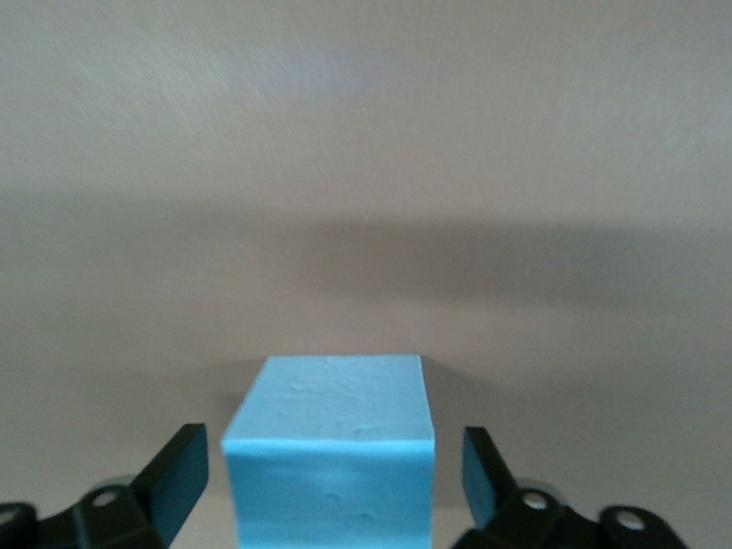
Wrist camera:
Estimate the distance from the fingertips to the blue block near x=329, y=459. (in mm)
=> 43
